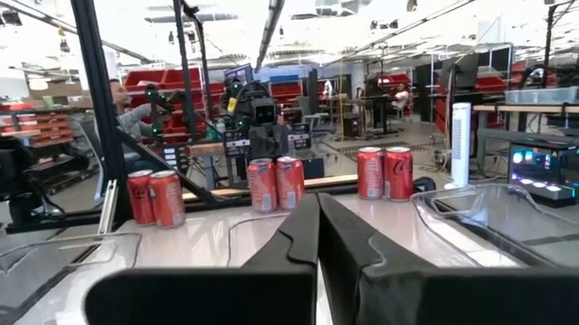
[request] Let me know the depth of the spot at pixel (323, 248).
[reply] The spot at pixel (323, 248) is at a depth of 3 in.
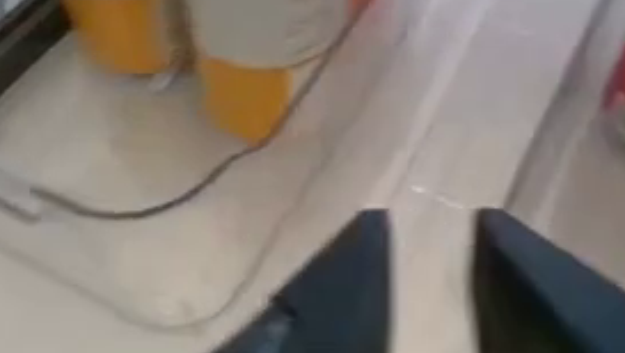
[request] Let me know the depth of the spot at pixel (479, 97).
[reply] The spot at pixel (479, 97) is at a depth of 15 in.
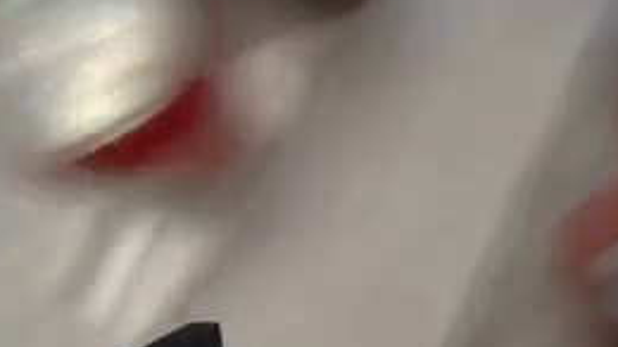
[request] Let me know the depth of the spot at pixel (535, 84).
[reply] The spot at pixel (535, 84) is at a depth of 13 in.
